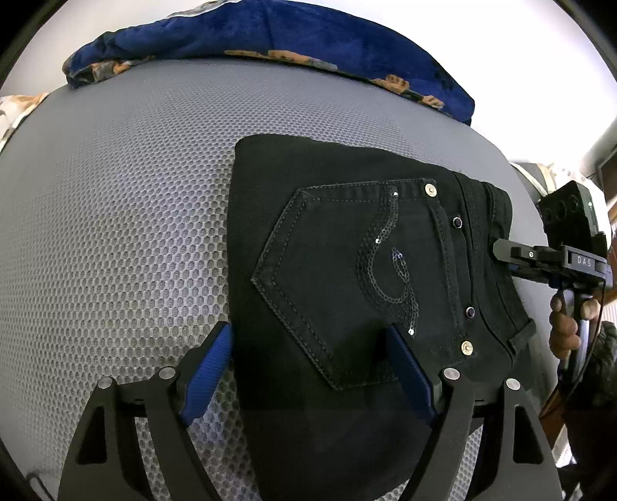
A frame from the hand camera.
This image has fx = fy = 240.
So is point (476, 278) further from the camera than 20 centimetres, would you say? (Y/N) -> N.
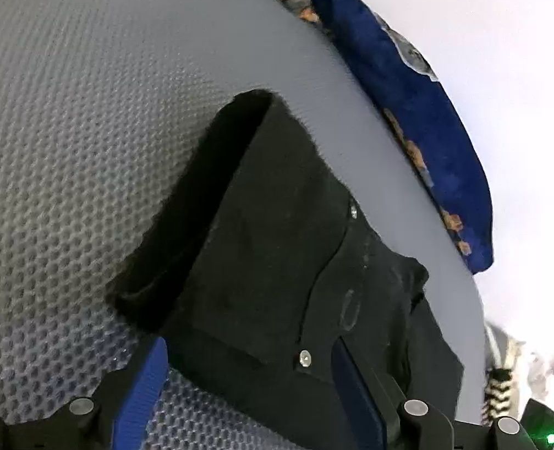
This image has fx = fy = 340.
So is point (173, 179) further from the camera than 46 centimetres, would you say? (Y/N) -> N.
